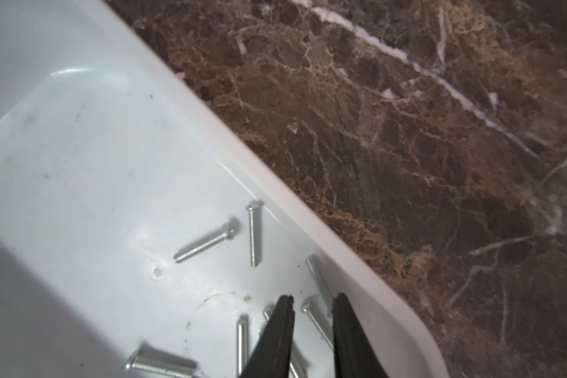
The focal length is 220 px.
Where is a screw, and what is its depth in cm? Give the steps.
Position in the image: (222, 235)
Endpoints: (173, 259), (233, 228)
Size in pixels = √((233 − 173)² + (259 − 228)²) = 68 px
Physical size ≈ 3.5 cm
Depth = focal length × physical size ÷ size in pixels = 220 × 3.5 ÷ 68 = 11.3 cm
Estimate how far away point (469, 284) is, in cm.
13.9
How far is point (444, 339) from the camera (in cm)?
13.7
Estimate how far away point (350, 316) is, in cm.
8.0
